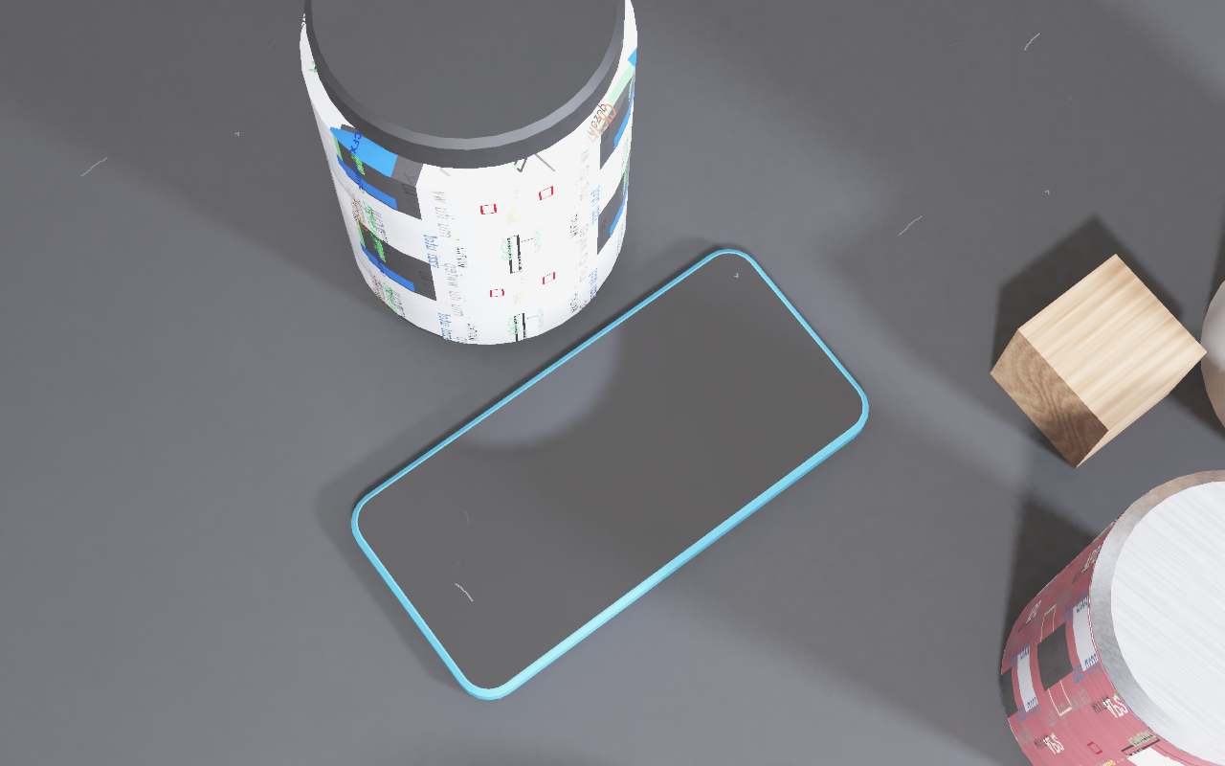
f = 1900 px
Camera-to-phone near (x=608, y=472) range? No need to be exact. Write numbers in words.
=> fifty-seven centimetres
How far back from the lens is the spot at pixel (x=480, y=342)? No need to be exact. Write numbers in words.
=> fifty-nine centimetres
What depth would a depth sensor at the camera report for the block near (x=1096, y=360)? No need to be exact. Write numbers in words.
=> fifty-five centimetres
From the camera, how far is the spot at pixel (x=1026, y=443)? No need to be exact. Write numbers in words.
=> fifty-nine centimetres
